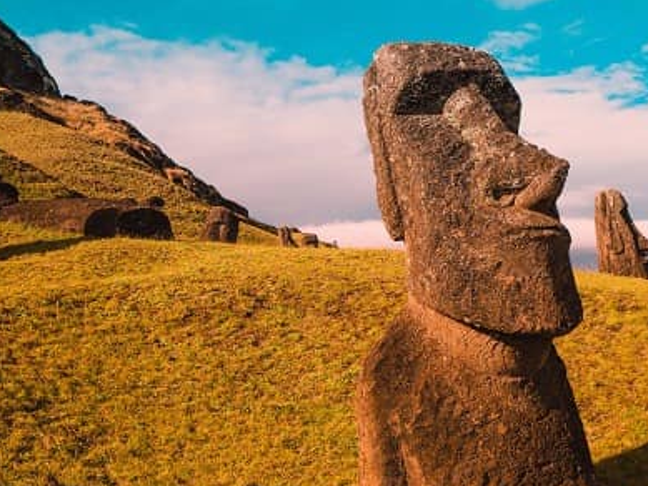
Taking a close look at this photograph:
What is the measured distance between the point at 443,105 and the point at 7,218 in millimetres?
21108

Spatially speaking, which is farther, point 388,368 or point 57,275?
point 57,275

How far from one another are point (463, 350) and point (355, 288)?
8904 millimetres

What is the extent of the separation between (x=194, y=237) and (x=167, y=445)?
76.9 feet

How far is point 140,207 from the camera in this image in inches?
1000

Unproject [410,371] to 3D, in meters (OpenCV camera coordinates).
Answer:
(0.83, 1.25, 7.04)

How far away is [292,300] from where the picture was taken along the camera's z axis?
14859mm

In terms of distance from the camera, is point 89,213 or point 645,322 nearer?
point 645,322

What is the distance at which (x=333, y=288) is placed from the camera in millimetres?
15585

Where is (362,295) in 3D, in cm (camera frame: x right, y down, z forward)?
(80, 111, 1537)

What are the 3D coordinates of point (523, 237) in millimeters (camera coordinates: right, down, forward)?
(1772, -57, 6479)

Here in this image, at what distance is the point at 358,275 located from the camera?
16.8 m

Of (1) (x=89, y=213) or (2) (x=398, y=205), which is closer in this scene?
(2) (x=398, y=205)

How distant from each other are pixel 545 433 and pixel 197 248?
52.5ft

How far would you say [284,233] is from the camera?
109 ft

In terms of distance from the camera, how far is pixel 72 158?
45197 millimetres

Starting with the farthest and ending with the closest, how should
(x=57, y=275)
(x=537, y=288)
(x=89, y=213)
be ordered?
(x=89, y=213)
(x=57, y=275)
(x=537, y=288)

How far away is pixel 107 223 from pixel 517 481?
1932 cm

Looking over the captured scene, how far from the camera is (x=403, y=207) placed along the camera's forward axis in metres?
7.16

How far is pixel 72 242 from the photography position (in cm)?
2118

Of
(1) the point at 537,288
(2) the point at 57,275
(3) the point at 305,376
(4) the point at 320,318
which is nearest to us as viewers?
(1) the point at 537,288

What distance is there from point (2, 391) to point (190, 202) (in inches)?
1222

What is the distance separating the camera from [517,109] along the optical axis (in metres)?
7.35
